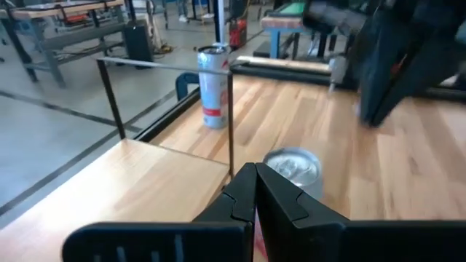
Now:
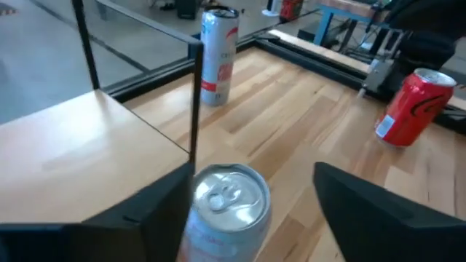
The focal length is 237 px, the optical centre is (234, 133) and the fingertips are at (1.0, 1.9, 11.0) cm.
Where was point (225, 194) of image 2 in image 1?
[288, 167]
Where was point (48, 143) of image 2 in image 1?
[106, 190]
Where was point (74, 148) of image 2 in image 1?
[131, 186]
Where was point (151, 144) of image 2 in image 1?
[192, 166]
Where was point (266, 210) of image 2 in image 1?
[319, 169]
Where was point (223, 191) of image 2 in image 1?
[286, 166]
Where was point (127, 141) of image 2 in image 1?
[172, 169]
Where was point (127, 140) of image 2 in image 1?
[171, 168]
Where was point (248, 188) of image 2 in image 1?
[300, 160]
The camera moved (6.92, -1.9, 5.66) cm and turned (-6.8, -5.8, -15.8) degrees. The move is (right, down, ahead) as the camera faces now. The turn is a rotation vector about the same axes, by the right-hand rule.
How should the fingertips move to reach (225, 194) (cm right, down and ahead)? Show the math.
Match in image 1: (288, 167)
Lens distortion: small
With the camera's turn undone = (288, 167) rotated by (6.8, 5.8, 15.8) degrees = (305, 156)
Shift in x = 305 - 225 = 80 px
Pixels from centre = 305 - 234 = 71 px
Depth = (focal length * move right - pixels from centre * move ahead) / shift = (237 * 6.92 - 71 * 5.66) / 80 = (1640.04 - 401.86) / 80 = 1238.18 / 80 = 15.5 cm
Right of the camera = (x - centre x) * depth / focal length = (225 - 234) * 15.5 / 237 = -0.6 cm
Down from the camera = (y - centre y) * depth / focal length = (194 - 133) * 15.5 / 237 = 4.0 cm
From the fingertips = (right, down, depth) - fingertips = (-0.6, 4.0, 15.5) - (1.0, 1.9, 11.0) = (-1.6, 2.1, 4.5) cm
Between the fingers? no
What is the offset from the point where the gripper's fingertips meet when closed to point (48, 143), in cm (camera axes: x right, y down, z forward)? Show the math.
Match in image 1: (106, 190)
Lens distortion: small
With the camera's turn undone = (106, 190) rotated by (6.8, 5.8, 15.8) degrees = (130, 128)
Shift in x = 130 - 48 = 82 px
Pixels from centre = 130 - 234 = -104 px
Depth = (focal length * move right - pixels from centre * move ahead) / shift = (237 * 6.92 - (-104) * 5.66) / 82 = (1640.04 - (-588.64)) / 82 = 2228.68 / 82 = 27.2 cm
Right of the camera ~ -21.7 cm
Down from the camera ~ 1.2 cm
From the fingertips = (right, down, depth) - fingertips = (-21.7, 1.2, 27.2) - (1.0, 1.9, 11.0) = (-22.7, -0.7, 16.2) cm
Between the fingers? no
